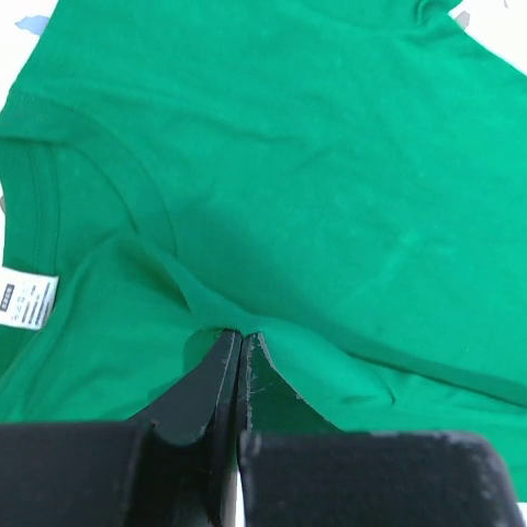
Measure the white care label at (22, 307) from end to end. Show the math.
True span ≈ 2.9 cm
Opposite edges: (19, 326), (29, 274)
Apparent span = sqrt((29 - 19)^2 + (326 - 274)^2) = 53 px
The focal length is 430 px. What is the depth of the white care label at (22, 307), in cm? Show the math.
Depth = focal length * true span / apparent span = 430 * 2.9 / 53 = 23.5 cm
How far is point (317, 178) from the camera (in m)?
0.279
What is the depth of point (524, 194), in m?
0.347
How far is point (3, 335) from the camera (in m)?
0.227
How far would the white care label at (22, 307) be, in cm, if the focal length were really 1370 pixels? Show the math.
Depth = focal length * true span / apparent span = 1370 * 2.9 / 53 = 75.0 cm
